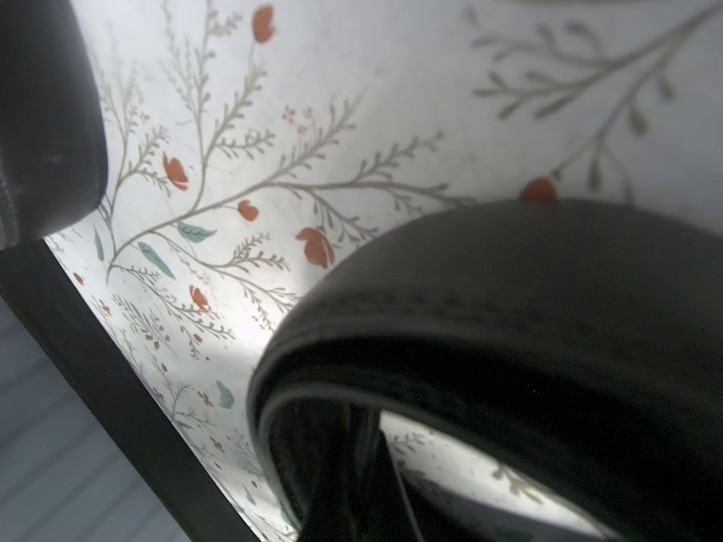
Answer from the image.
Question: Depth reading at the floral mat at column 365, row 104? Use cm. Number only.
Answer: 6.3

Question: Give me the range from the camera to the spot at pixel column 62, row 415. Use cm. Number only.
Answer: 45.5

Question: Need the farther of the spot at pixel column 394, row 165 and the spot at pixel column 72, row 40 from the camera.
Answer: spot at pixel column 72, row 40

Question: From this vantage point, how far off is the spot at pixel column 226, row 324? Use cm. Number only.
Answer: 13.7

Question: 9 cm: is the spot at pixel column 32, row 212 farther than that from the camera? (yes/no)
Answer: Yes

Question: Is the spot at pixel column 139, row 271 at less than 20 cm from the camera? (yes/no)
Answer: Yes

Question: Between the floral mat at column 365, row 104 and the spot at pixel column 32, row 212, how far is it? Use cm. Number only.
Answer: 13.0

